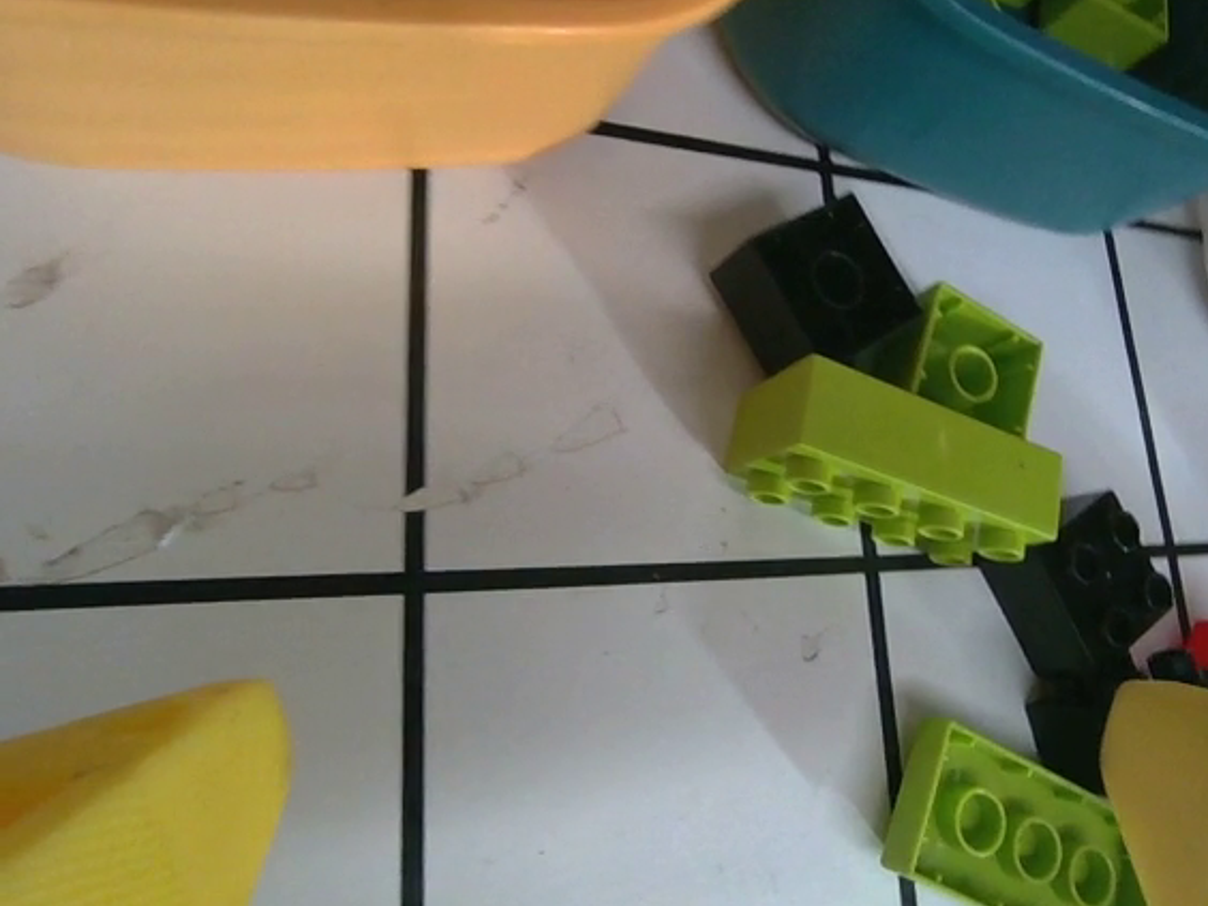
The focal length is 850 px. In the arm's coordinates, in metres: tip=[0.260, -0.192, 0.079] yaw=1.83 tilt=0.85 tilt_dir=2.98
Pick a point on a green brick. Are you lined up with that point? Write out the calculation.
Green brick: at (829, 440)
Spot straight below the gripper: (527, 700)
Error right in the picture: about 0.047 m
Error up in the picture: about 0.047 m
Picture right, in the arm's axes = (cos(yaw), sin(yaw)) = (cos(1.83), sin(1.83)) = (-0.256, 0.967)
Picture up, in the arm's axes = (-sin(yaw), cos(yaw)) = (-0.967, -0.256)
Move = error right * picture right + error up * picture up = 0.047 * (-0.256, 0.967) + 0.047 * (-0.967, -0.256) = (-0.057, 0.033) m
Goal = tip + move = (0.260, -0.192) + (-0.057, 0.033) = (0.203, -0.159) m
Length of the move = sqrt((-0.057)^2 + 0.033^2) = 0.066 m
Lined up (within 0.02 m)? 0.066 >= 0.02, so no
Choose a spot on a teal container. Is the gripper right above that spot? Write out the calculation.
Teal container: at (864, 43)
Spot straight below the gripper: (527, 700)
Error right in the picture: about 0.050 m
Error up in the picture: about 0.127 m
Picture right, in the arm's axes = (cos(yaw), sin(yaw)) = (cos(1.83), sin(1.83)) = (-0.256, 0.967)
Picture up, in the arm's axes = (-sin(yaw), cos(yaw)) = (-0.967, -0.256)
Move = error right * picture right + error up * picture up = 0.050 * (-0.256, 0.967) + 0.127 * (-0.967, -0.256) = (-0.136, 0.016) m
Goal = tip + move = (0.260, -0.192) + (-0.136, 0.016) = (0.124, -0.176) m
Length of the move = sqrt((-0.136)^2 + 0.016^2) = 0.137 m
Lined up (within 0.02 m)? 0.137 >= 0.02, so no
